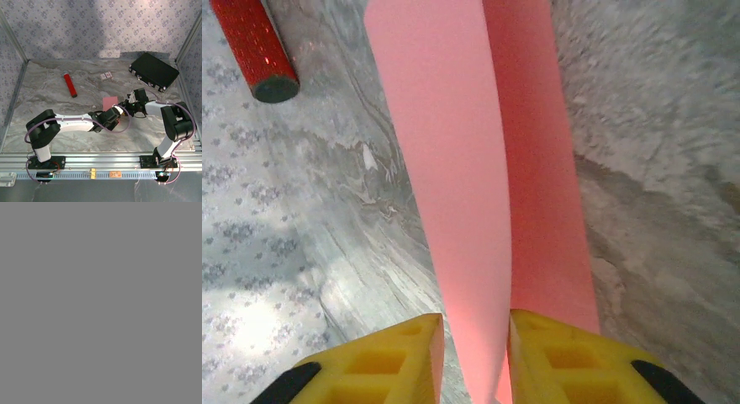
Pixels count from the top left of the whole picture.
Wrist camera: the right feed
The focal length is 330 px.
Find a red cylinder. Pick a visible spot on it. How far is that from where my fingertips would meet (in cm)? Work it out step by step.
Where the fingertips would meet: at (475, 326), depth ≈ 9.3 cm
Red cylinder: at (253, 51), depth ≈ 27.4 cm
Ahead = object depth − fingertip depth = 27.4 − 9.3 = 18.1 cm
Right of the fingertips ≈ -18.6 cm
Down from the fingertips ≈ -16.3 cm
Straight-line distance = √(ahead² + right² + down²) = √(18.1² + (-18.6)² + (-16.3)²) = 30.6 cm
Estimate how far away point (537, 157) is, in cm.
9.8
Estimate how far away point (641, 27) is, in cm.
6.7
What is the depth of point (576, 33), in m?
0.078
